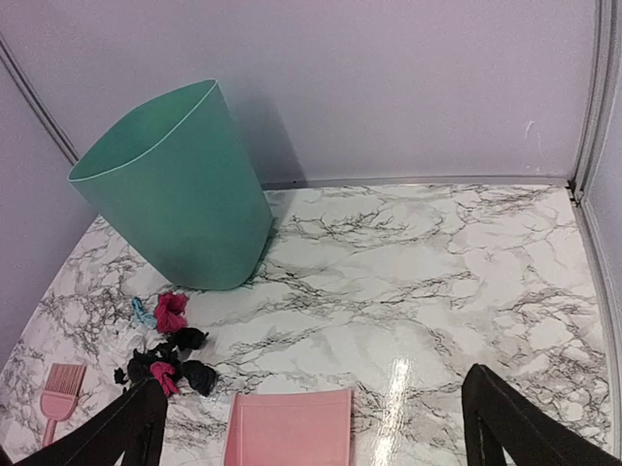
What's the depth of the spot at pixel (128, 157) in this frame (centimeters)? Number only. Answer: 49
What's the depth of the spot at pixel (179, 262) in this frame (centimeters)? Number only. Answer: 45
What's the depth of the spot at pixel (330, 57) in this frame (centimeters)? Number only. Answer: 45
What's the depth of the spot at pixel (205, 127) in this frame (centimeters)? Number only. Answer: 37
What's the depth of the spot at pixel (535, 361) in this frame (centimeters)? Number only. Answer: 29
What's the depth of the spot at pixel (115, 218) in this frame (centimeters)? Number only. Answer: 39
